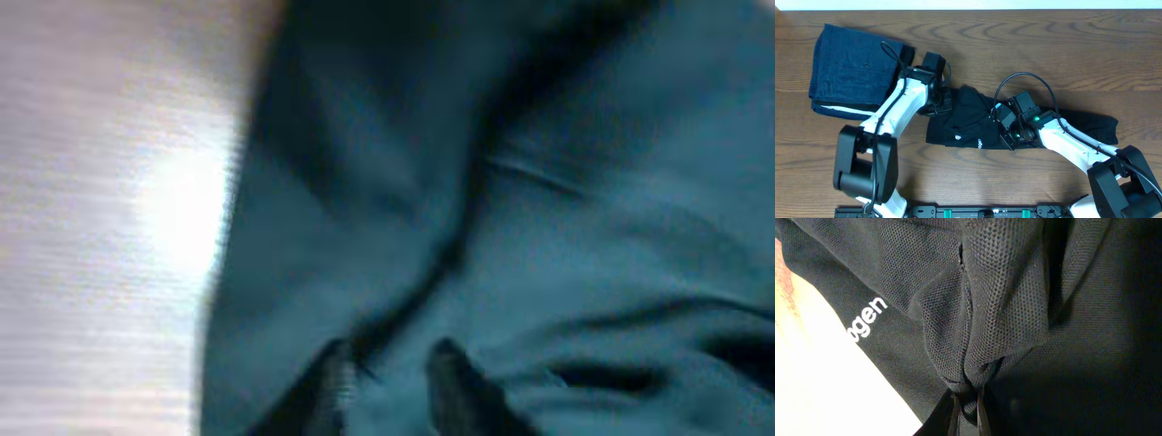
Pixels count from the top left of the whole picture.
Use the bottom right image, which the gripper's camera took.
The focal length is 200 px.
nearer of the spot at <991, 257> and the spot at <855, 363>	the spot at <991, 257>
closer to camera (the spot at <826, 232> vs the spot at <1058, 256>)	the spot at <1058, 256>
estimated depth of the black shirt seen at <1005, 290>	2.8 inches
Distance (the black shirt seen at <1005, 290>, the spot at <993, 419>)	1.7 inches
